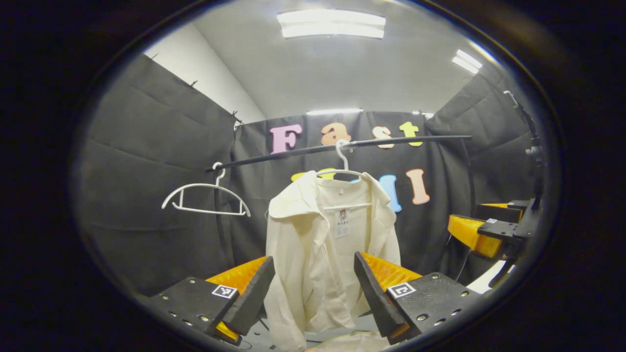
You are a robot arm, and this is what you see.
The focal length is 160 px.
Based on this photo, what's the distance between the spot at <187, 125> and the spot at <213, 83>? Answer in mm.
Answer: approx. 863 mm
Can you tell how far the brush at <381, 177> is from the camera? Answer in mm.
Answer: brush not visible
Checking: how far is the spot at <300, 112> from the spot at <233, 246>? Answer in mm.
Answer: approx. 2588 mm
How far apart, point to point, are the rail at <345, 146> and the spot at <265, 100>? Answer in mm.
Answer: approx. 2449 mm
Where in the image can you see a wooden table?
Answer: not in view
